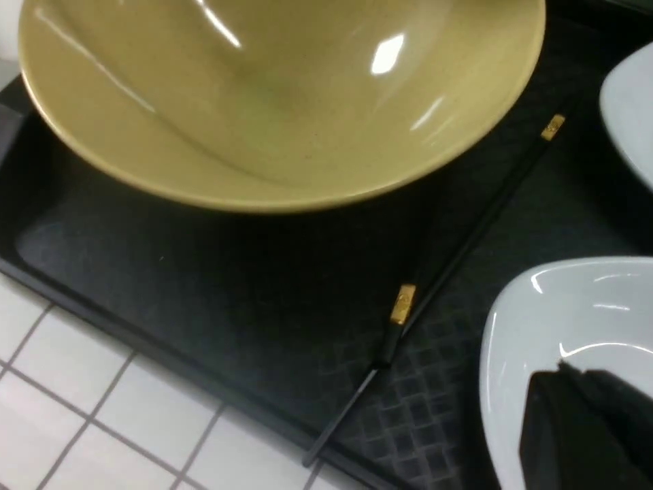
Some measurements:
(1) Report the depth value at the black chopsticks at (477,224). If something is missing from the image, reply "absent".
Solution: 30.3 centimeters
(2) camera to the mustard-yellow bowl at (278,101) distance pls
If something is missing from the image, reply "absent".
Solution: 33.3 centimeters
(3) What's the z-distance of the spot at (396,461) from the camera?
Solution: 25.1 centimeters
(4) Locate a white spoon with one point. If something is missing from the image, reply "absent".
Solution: absent
(5) I want to know how far the black tray at (170,286) is from the camera. If something is missing from the image, reply "absent".
Solution: 29.5 centimeters
